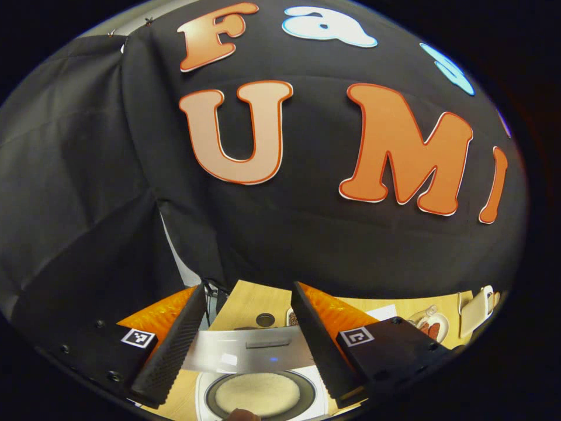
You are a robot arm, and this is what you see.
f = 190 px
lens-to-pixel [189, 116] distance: 448 mm
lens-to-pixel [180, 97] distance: 420 mm
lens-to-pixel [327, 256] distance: 544 mm
